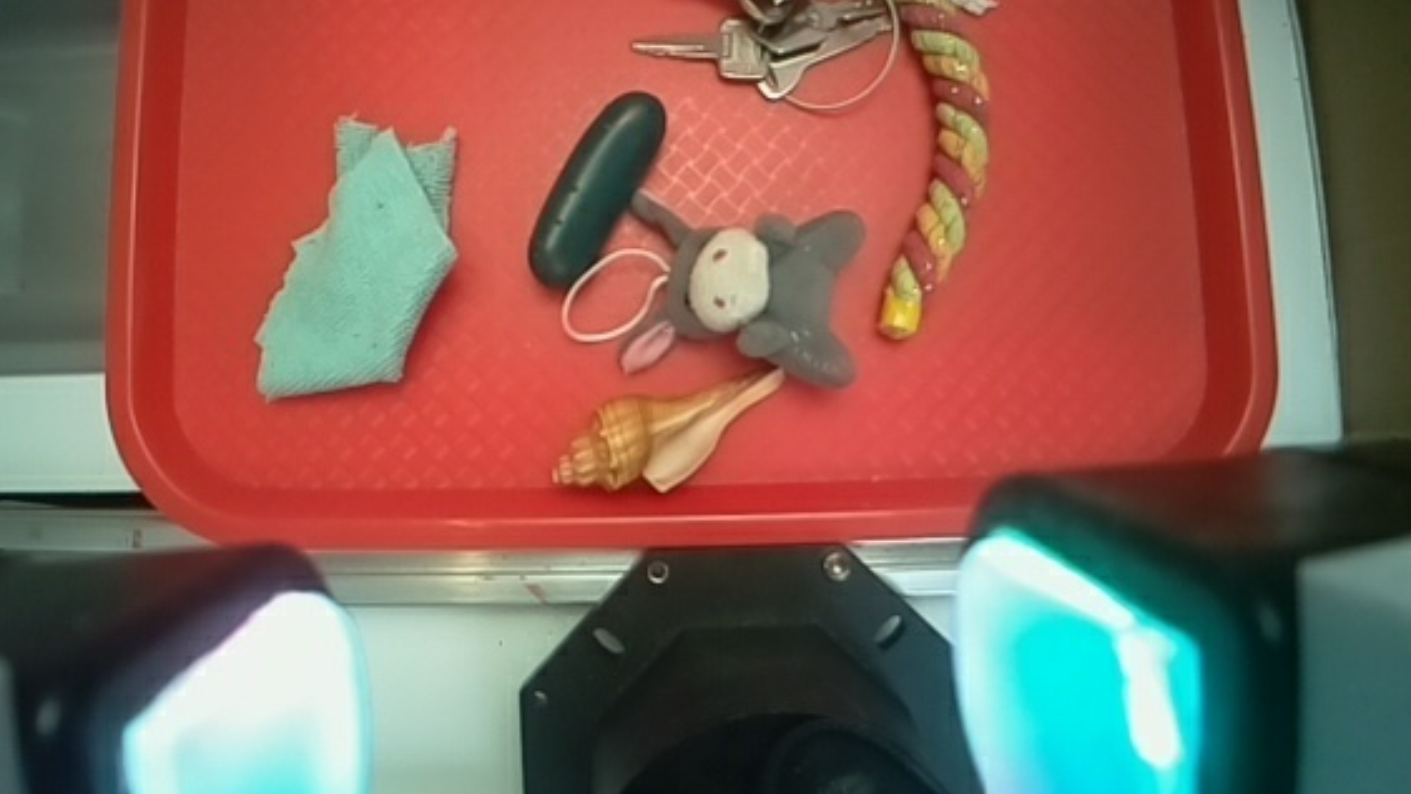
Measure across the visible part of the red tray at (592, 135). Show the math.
Actual span ≈ 42.7 cm
Opposite edges: (118, 146), (1248, 120)
Span in pixels = √((1248 − 118)² + (146 − 120)²) = 1130 px
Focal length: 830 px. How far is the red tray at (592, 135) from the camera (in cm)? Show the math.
Depth = focal length × actual span / span in pixels = 830 × 42.7 / 1130 = 31.4 cm
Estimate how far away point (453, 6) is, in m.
0.319
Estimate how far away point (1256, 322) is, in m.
0.295
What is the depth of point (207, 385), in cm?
30.4
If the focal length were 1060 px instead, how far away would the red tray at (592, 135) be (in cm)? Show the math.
Depth = focal length × actual span / span in pixels = 1060 × 42.7 / 1130 = 40.1 cm
